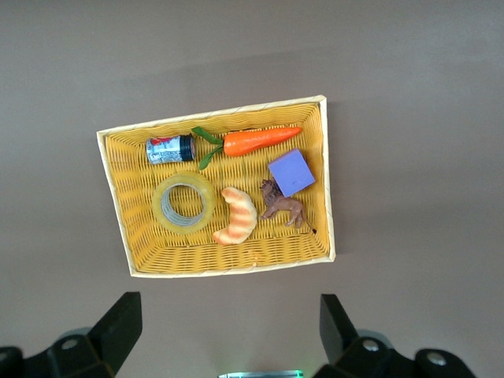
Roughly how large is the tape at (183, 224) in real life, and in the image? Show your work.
Physical span: about 11.9 cm
Opposite edges: (155, 217), (213, 188)
Span in pixels = sqrt((213 - 155)^2 + (217 - 188)^2) = 65 px
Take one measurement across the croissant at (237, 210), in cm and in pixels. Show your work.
Physical span: about 10.5 cm
Opposite edges: (231, 243), (242, 191)
Span in pixels = sqrt((242 - 231)^2 + (243 - 191)^2) = 53 px
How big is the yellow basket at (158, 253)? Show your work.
Physical span: about 38.6 cm
Opposite edges: (114, 209), (328, 178)
Span in pixels = sqrt((328 - 114)^2 + (209 - 178)^2) = 216 px
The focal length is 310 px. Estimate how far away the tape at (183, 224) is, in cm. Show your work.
Distance from the camera = focal length * physical span / span in pixels = 310 * 11.9 / 65 = 56.8 cm
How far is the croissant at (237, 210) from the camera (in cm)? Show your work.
Distance from the camera = focal length * physical span / span in pixels = 310 * 10.5 / 53 = 61.4 cm
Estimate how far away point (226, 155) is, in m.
0.579
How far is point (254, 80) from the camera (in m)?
0.552
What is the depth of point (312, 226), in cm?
58.7
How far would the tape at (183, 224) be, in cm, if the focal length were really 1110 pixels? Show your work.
Distance from the camera = focal length * physical span / span in pixels = 1110 * 11.9 / 65 = 203.2 cm
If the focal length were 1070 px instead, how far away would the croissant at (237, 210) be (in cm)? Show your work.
Distance from the camera = focal length * physical span / span in pixels = 1070 * 10.5 / 53 = 212.0 cm
